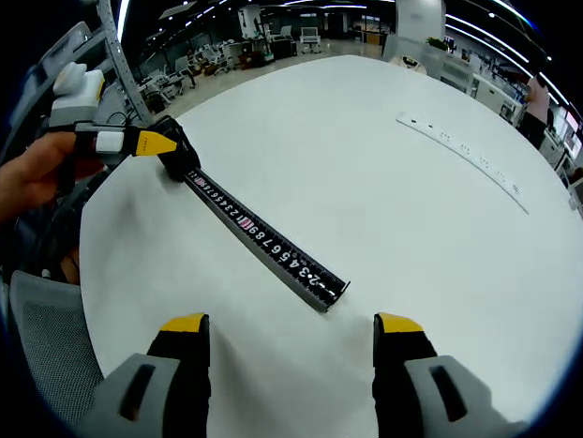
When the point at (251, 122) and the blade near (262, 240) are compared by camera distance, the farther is the point at (251, 122).
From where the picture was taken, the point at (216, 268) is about 16.6cm away.
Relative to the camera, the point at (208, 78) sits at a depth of 359.7cm.
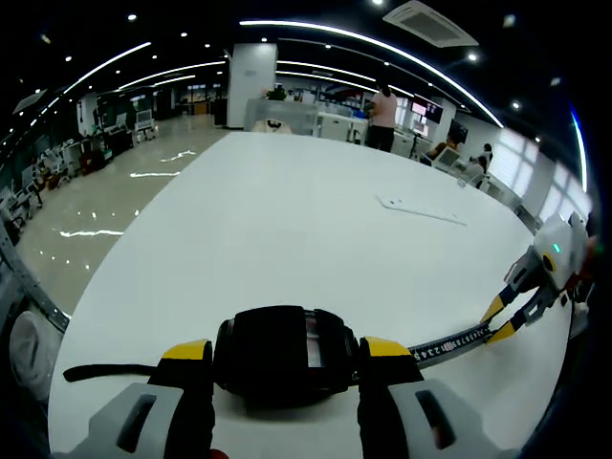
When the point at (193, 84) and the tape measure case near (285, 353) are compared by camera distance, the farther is the point at (193, 84).
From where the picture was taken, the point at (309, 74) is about 465.1cm away.
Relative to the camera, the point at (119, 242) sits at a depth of 22.2cm.
